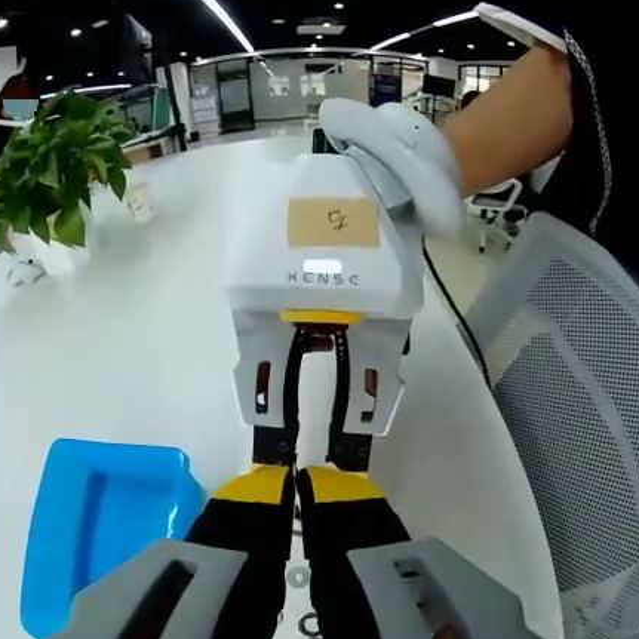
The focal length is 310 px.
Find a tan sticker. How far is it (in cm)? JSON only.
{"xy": [320, 220], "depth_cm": 8.0}
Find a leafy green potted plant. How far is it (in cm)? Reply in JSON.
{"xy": [54, 209], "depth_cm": 37.0}
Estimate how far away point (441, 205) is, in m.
0.078
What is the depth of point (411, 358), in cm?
29.3
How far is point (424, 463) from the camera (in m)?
0.212
